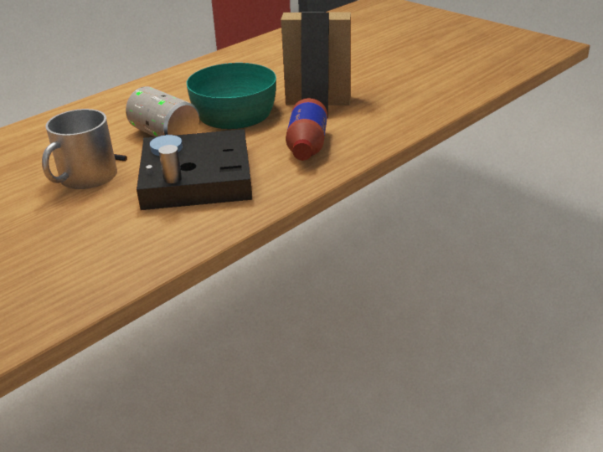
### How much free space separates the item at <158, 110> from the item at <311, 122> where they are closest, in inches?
5.9 in

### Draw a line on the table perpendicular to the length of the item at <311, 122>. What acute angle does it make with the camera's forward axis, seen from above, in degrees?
84°

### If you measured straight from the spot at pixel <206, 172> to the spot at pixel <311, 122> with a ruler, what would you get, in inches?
7.4 in

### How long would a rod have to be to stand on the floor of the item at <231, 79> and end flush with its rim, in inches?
2.4 in

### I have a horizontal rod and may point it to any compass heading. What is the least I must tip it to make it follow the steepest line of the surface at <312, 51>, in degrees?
71°

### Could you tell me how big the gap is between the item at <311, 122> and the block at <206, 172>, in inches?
2.4 in

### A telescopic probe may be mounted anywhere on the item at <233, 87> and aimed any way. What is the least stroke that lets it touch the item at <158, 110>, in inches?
0.8 in

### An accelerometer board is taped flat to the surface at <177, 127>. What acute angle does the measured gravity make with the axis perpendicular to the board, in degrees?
90°

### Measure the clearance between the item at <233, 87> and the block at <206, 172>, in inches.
2.4 in

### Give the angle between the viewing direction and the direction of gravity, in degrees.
56°

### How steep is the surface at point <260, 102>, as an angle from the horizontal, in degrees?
83°

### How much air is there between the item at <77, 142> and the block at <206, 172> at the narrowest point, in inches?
1.7 in

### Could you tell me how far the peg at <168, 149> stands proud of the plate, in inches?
1.9 in

